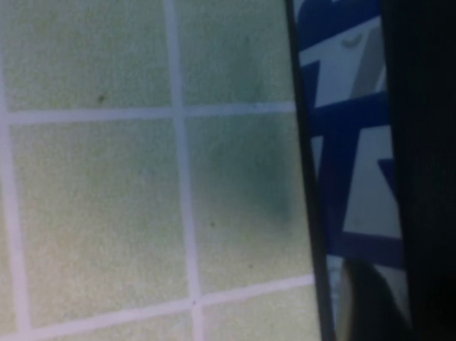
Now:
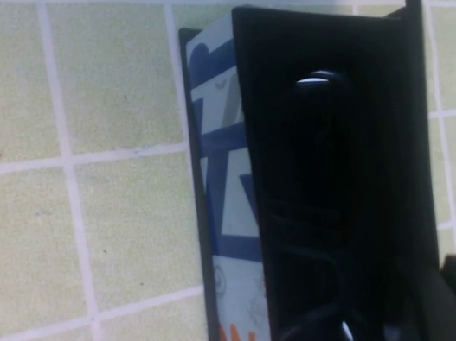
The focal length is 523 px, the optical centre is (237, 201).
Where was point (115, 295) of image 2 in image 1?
[220, 277]
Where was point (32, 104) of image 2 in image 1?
[143, 38]
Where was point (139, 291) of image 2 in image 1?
[247, 274]
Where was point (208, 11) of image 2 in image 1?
out of view
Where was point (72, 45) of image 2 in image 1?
out of view
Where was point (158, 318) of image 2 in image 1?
[266, 308]
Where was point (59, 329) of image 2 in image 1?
[156, 312]
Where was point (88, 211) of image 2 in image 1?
[197, 174]
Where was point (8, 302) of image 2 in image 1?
[101, 275]
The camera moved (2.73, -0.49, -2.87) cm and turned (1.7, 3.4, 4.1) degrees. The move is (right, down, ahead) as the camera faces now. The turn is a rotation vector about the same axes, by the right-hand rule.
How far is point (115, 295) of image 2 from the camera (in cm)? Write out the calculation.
Same point in image 1: (220, 277)
Lens distortion: small
Without the rotation = (220, 277) rotated by (-1.7, -3.4, -4.1) degrees = (195, 295)
Parallax in x = 195 - 115 = 80 px
Pixels from centre = 195 - 237 = -42 px
Depth = (focal length × move right - pixels from centre × move ahead) / parallax = (523 × 2.73 - (-42) × (-2.87)) / 80 = (1427.79 - 120.54) / 80 = 1307.25 / 80 = 16.3 cm
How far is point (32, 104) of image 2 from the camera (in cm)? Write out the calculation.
Same point in image 1: (143, 38)
Lens distortion: small
Without the rotation = (143, 38) rotated by (-1.7, -3.4, -4.1) degrees = (101, 61)
Parallax in x = 101 - 32 = 69 px
Pixels from centre = 101 - 237 = -136 px
Depth = (focal length × move right - pixels from centre × move ahead) / parallax = (523 × 2.73 - (-136) × (-2.87)) / 69 = (1427.79 - 390.32) / 69 = 1037.47 / 69 = 15.0 cm
